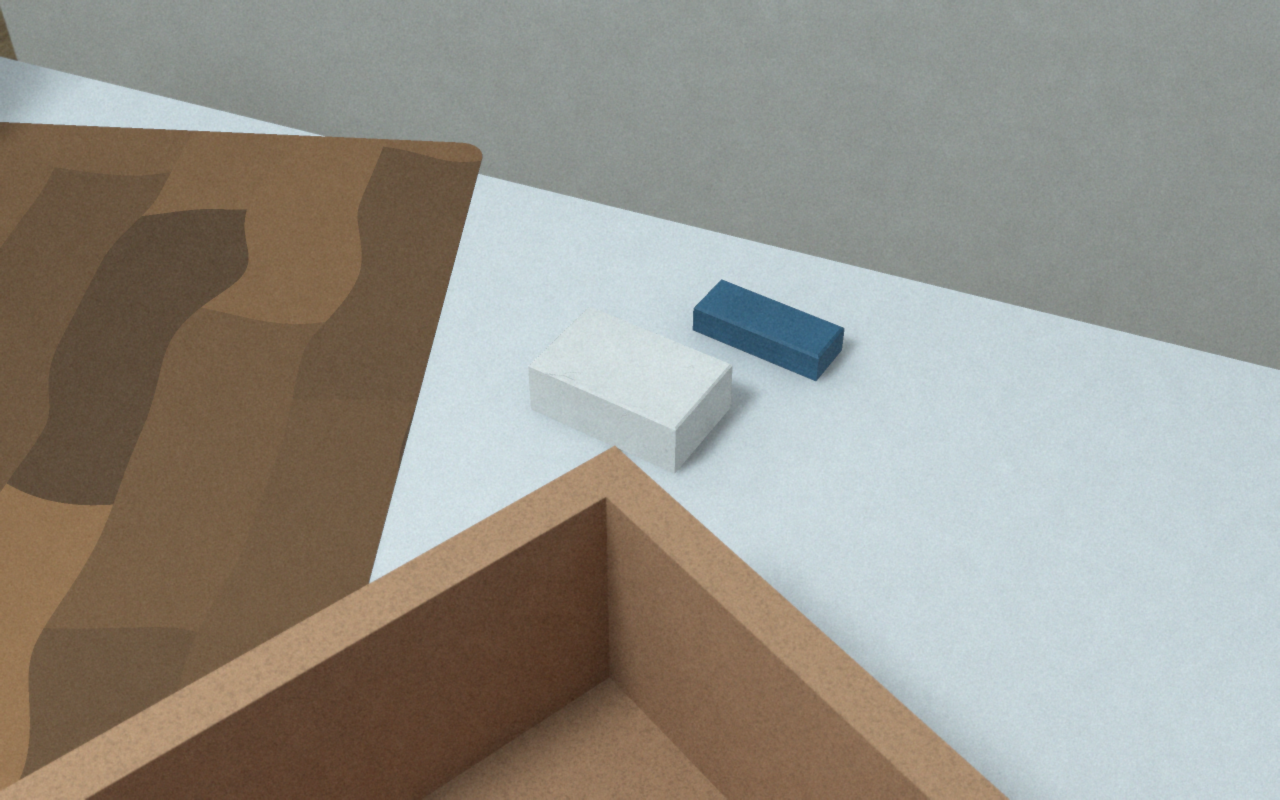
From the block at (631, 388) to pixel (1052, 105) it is 35 centimetres.
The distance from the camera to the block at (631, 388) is 47 centimetres.
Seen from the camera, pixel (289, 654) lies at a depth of 33 centimetres.
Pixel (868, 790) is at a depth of 32 centimetres.
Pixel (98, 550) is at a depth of 45 centimetres.
